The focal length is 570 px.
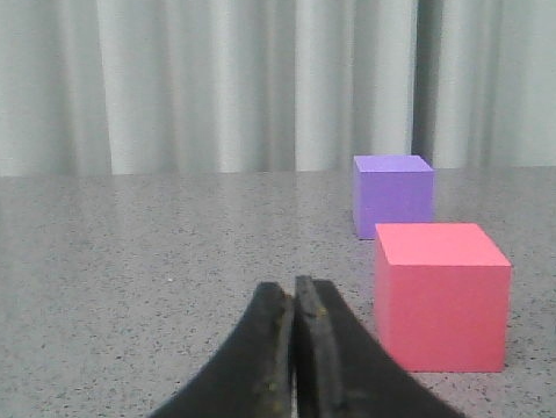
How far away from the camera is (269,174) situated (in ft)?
2.318

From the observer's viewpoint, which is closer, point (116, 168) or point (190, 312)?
point (190, 312)

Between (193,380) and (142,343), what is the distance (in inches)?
10.66

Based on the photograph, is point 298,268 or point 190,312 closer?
point 190,312

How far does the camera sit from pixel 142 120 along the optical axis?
0.718m

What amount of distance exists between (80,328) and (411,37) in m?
0.504

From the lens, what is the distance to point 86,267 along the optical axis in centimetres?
44.6

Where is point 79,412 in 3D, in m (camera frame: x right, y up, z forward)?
(-0.094, -0.097, 0.279)

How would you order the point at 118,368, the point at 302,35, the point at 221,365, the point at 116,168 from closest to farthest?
the point at 221,365
the point at 118,368
the point at 302,35
the point at 116,168

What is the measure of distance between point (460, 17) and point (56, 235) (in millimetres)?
503

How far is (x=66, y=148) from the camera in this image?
0.750 meters

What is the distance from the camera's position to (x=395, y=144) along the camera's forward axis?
2.347 feet

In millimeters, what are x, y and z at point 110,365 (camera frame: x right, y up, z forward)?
(-91, -85, 317)

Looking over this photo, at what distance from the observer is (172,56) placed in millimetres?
712

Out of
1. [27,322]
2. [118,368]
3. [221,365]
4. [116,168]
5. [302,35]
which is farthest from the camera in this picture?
[116,168]

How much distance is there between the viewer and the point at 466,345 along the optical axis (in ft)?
0.966

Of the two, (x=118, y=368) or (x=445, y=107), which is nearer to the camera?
(x=118, y=368)

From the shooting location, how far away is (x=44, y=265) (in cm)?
45.4

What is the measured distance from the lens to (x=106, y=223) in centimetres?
54.5

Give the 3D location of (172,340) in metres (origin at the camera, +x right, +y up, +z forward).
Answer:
(-0.062, -0.077, 0.339)

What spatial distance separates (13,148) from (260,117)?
30.8 cm

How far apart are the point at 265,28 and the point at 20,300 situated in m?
0.443

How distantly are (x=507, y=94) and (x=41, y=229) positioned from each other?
56.7 centimetres
